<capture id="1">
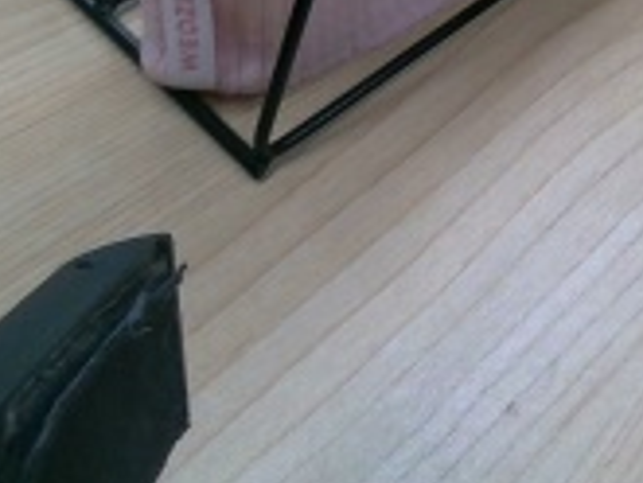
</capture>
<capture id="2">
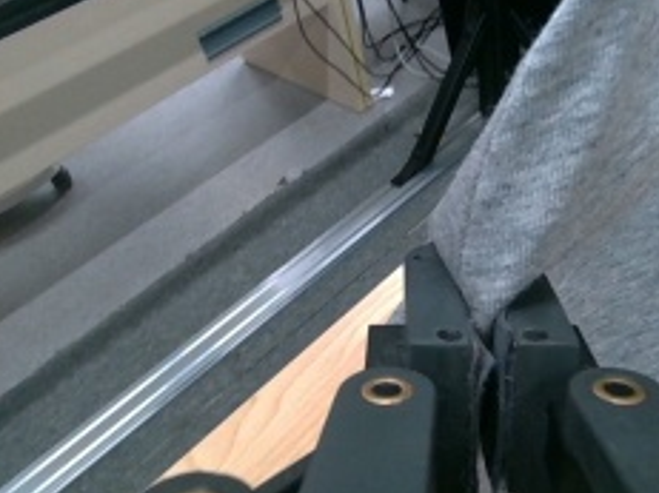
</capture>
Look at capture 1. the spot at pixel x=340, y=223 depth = 7.1in.
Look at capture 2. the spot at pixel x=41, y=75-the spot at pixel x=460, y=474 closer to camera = The spot at pixel x=460, y=474.
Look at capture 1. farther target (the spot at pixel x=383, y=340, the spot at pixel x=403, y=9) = The spot at pixel x=403, y=9.
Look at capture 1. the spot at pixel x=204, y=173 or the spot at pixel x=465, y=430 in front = The spot at pixel x=465, y=430.
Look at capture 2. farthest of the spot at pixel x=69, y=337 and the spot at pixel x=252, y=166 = The spot at pixel x=252, y=166.
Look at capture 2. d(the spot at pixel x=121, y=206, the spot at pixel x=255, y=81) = 23.2in.
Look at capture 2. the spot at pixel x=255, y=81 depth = 76.5in.
